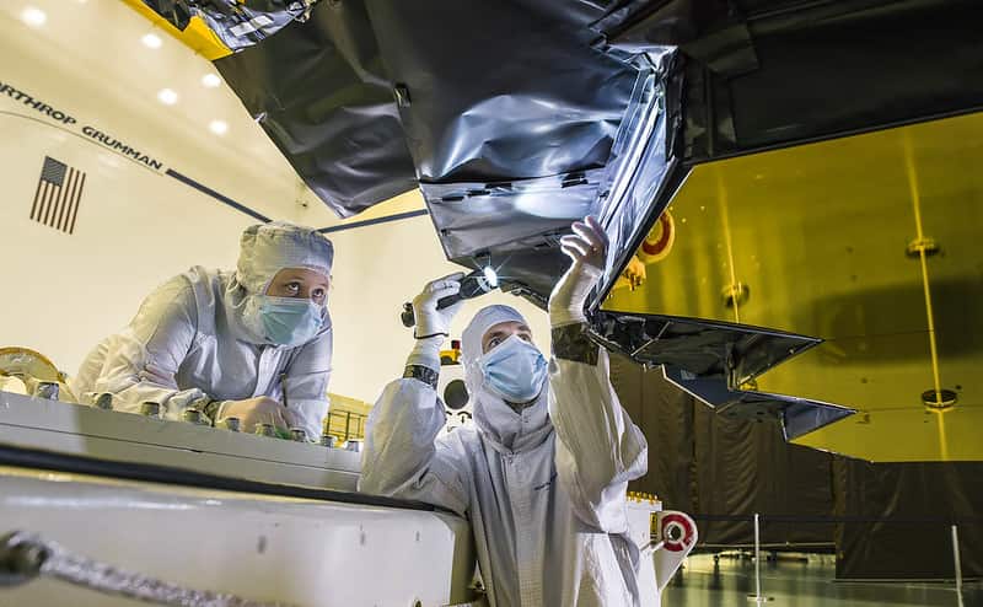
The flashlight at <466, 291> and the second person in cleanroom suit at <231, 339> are 1.6 ft apart.
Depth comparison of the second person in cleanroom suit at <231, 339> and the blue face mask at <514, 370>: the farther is the second person in cleanroom suit.
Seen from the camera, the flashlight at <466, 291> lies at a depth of 5.0 ft.
